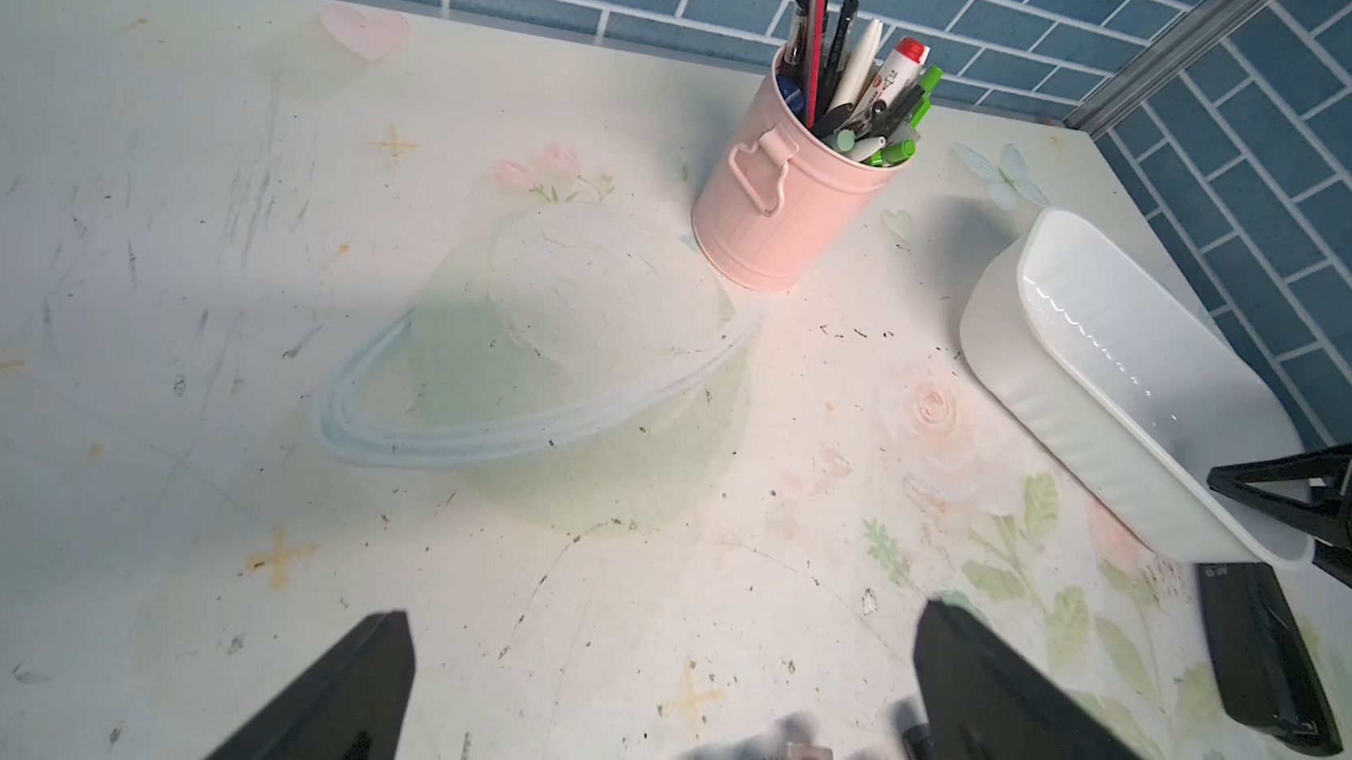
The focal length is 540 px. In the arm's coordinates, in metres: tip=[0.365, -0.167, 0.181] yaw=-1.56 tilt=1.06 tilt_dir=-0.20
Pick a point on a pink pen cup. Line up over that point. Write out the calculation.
Pink pen cup: pixel (784, 193)
Going straight down, the gripper lands at: (521, 647)
Gap right in the image ≈ 0.104 m
Gap up in the image ≈ 0.202 m
Image right, in the arm's axes = (cos(yaw), sin(yaw)) = (cos(-1.56), sin(-1.56)) = (0.011, -1.000)
Image up, in the arm's axes = (-sin(yaw), cos(yaw)) = (1.000, 0.011)
Move = gap right * image right + gap up * image up = 0.104 * (0.011, -1.000) + 0.202 * (1.000, 0.011) = (0.203, -0.102) m
Goal = tip + move = (0.365, -0.167) + (0.203, -0.102) = (0.568, -0.269) m
Length of the move = sqrt(0.203^2 + (-0.102)^2) = 0.227 m
Lined up to begin with (within 0.02 m)? 0.227 >= 0.02, so no
